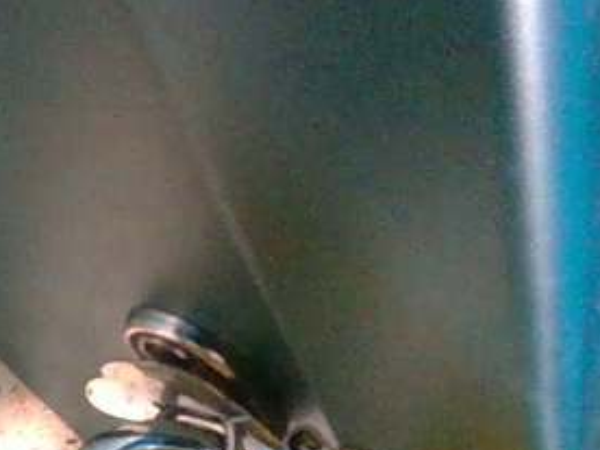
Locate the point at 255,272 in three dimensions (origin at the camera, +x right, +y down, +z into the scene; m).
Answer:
(-0.003, 0.004, 0.063)

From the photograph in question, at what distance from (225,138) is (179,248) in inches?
0.59

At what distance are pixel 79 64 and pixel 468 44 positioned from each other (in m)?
0.024

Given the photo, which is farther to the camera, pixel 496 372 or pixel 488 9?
pixel 496 372

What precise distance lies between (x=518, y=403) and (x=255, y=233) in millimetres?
22

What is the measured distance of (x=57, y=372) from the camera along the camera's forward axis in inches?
3.88

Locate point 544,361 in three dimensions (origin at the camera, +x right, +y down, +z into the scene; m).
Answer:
(0.016, 0.009, 0.058)

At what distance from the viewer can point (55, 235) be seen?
0.071 m

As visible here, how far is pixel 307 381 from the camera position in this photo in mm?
73

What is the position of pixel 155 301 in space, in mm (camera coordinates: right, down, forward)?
(-13, 7, 73)

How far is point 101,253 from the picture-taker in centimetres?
7.0

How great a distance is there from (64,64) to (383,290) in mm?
25

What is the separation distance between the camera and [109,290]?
7.5 cm

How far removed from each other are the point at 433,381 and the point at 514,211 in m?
0.020

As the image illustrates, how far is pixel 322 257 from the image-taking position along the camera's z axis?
0.057m

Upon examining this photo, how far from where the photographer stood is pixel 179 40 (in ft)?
0.154

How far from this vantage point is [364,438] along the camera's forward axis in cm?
7.6

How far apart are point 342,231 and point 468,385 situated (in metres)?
0.017

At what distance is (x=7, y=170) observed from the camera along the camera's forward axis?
0.212 feet
